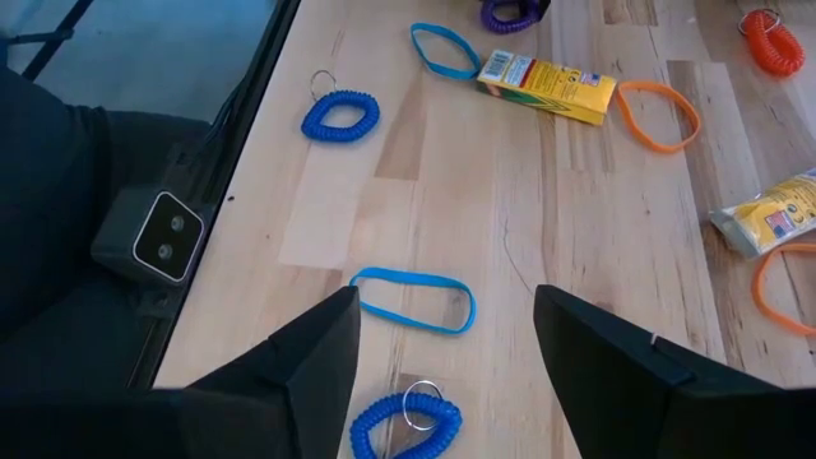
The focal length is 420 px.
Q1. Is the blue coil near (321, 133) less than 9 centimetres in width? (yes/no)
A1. Yes

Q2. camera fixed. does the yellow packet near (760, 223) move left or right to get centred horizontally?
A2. left

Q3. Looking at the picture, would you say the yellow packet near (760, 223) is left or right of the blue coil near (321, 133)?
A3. right

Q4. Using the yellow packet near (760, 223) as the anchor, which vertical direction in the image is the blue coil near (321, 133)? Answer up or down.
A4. up

